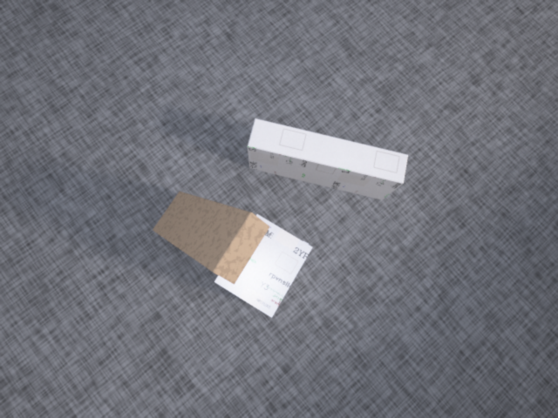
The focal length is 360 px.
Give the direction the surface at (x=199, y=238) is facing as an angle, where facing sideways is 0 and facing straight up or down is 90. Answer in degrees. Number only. 37
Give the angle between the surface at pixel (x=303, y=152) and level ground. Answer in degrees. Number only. 0
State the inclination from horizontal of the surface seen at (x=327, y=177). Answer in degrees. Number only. 90
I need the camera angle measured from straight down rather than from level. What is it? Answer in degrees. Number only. 13
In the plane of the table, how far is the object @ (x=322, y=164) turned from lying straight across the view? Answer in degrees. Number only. 13
